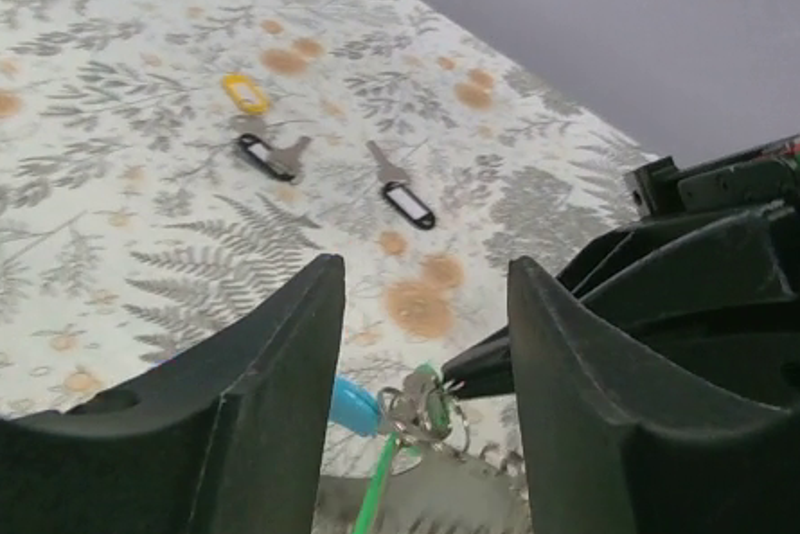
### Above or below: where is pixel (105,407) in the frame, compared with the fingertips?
below

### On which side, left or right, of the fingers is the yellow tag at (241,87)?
left

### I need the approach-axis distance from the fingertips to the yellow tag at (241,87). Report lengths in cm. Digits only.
32

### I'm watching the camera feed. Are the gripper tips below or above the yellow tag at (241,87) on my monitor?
below

